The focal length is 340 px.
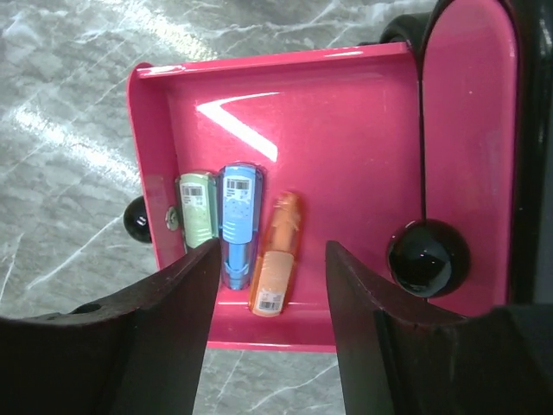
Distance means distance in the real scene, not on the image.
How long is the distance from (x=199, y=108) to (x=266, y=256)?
100mm

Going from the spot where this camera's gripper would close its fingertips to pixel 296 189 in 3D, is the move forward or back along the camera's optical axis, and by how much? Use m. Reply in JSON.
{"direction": "forward", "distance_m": 0.064}

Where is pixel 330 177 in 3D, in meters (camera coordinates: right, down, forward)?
(0.029, -0.017, 0.208)

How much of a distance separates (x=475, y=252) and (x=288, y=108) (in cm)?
12.6

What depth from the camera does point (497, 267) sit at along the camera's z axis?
11.0cm

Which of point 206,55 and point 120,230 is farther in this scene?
point 120,230

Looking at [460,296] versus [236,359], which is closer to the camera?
[460,296]

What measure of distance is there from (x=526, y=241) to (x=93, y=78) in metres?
0.275

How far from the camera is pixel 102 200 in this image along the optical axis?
26.6 cm

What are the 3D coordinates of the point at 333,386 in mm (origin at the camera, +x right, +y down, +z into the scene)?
(49, 175, 328)

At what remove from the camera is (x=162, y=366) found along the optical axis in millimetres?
83

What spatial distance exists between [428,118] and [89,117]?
0.234 m

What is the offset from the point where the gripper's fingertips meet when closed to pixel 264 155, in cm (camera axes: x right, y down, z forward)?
(-0.6, -4.9, 5.9)

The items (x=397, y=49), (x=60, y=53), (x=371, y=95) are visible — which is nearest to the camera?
(x=397, y=49)

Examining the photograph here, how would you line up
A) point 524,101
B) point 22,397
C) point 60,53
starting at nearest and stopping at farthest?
point 22,397
point 524,101
point 60,53

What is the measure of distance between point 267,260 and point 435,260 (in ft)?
0.380

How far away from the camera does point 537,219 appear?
9.4cm

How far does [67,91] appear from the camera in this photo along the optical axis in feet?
0.802

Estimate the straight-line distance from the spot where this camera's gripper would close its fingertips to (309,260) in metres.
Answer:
0.082

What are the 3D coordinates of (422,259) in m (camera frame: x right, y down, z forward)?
(0.051, 0.020, 0.124)

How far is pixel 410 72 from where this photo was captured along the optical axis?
0.179 metres

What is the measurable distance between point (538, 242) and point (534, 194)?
0.046ft

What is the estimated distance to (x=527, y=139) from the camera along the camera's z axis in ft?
0.300

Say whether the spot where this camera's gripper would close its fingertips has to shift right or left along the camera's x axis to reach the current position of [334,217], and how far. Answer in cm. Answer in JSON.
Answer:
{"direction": "right", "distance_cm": 3.8}

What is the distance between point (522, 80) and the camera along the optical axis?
90 mm

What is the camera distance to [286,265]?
21.8cm

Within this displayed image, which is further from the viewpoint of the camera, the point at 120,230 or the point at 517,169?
the point at 120,230
